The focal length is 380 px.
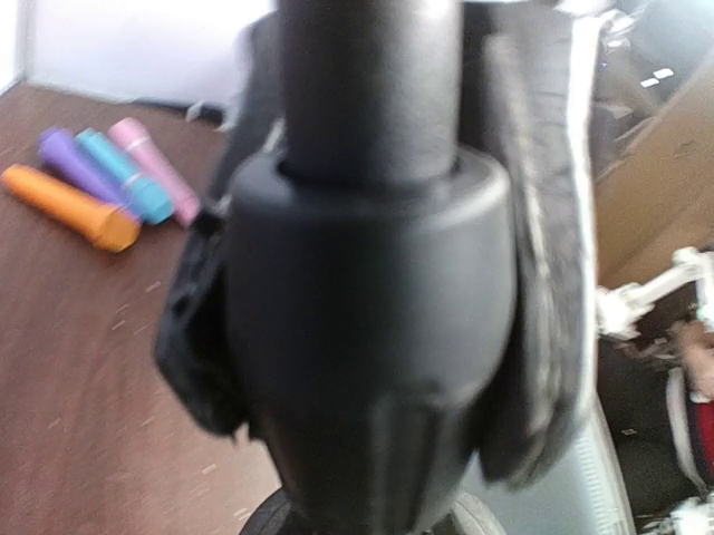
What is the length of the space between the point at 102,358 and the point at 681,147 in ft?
9.390

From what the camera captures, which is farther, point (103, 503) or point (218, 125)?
point (218, 125)

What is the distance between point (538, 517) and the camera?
436 mm

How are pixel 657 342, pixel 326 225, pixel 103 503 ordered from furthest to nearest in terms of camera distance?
pixel 657 342 > pixel 103 503 > pixel 326 225

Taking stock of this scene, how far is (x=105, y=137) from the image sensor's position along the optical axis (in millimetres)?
491

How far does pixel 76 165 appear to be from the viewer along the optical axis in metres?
0.397

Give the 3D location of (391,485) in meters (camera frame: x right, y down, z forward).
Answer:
(0.004, 0.032, 0.052)

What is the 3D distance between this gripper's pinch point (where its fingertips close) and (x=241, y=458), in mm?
299

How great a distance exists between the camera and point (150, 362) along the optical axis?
344 millimetres

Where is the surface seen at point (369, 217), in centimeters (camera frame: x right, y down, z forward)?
(0.0, -0.6, 3.8)

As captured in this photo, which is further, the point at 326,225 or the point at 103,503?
the point at 103,503

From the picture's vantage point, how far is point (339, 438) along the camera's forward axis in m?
0.048

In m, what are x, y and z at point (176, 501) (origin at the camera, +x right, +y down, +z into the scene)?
(-0.176, 0.205, 0.275)

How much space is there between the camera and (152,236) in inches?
17.14

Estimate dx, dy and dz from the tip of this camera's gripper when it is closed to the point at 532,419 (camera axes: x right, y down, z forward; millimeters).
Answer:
(20, -35, -50)

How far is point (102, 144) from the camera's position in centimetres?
44.2

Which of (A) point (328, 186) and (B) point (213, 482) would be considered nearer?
(A) point (328, 186)

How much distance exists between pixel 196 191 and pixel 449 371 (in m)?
0.567

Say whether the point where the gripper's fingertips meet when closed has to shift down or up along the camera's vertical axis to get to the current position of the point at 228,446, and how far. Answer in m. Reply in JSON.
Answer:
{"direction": "down", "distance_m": 0.115}

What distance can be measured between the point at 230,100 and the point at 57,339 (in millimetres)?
565

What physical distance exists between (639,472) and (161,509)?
93.0cm

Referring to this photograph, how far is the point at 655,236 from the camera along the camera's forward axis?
1.969 m

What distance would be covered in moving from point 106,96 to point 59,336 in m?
0.577

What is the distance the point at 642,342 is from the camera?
903 mm

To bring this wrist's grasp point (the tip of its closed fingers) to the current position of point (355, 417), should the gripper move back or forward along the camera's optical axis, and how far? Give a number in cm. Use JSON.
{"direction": "back", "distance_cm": 4.8}

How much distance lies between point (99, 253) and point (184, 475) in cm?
28.1

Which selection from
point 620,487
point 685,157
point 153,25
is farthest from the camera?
point 685,157
